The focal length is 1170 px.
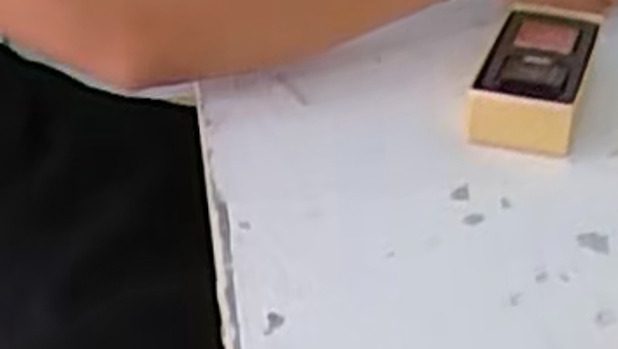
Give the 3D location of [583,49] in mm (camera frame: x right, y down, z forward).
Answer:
(153, -69, 651)

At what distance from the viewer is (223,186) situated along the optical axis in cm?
58.9

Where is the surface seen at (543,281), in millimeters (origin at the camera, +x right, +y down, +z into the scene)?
(106, 48, 525)

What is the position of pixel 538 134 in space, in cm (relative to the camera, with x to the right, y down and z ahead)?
(11.9, -2.1, 60.7)

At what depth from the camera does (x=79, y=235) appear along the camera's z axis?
2.504 ft

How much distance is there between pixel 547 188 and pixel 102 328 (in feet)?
1.060

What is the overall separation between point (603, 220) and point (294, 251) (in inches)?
5.95

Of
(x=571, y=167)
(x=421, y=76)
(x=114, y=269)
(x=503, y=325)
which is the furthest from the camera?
(x=114, y=269)

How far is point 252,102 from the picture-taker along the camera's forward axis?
65.6 centimetres

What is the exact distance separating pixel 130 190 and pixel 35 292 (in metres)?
0.142

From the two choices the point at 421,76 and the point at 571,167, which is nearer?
the point at 571,167

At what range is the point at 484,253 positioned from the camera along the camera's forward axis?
53.8 centimetres

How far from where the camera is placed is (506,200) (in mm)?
575

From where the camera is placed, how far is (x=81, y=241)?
763mm

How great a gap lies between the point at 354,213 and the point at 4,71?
1.425ft

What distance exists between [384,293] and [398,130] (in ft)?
0.459

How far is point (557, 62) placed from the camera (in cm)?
63.8

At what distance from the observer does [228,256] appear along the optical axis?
0.546 meters

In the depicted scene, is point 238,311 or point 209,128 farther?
point 209,128

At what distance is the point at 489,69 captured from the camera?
62.8 centimetres

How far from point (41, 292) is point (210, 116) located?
0.190 meters

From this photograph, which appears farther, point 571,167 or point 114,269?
point 114,269

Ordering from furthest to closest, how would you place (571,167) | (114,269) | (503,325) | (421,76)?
1. (114,269)
2. (421,76)
3. (571,167)
4. (503,325)
